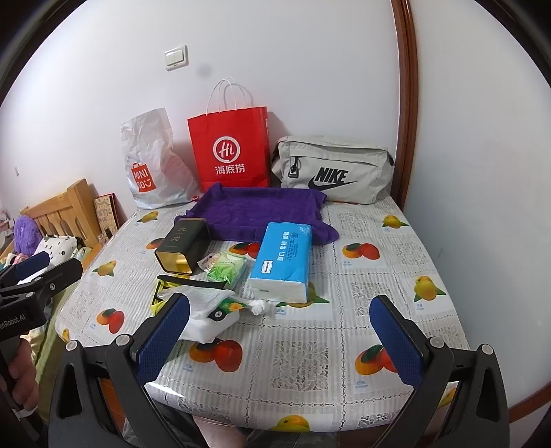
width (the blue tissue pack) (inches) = 3.5
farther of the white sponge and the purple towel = purple towel
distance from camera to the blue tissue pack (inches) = 13.5
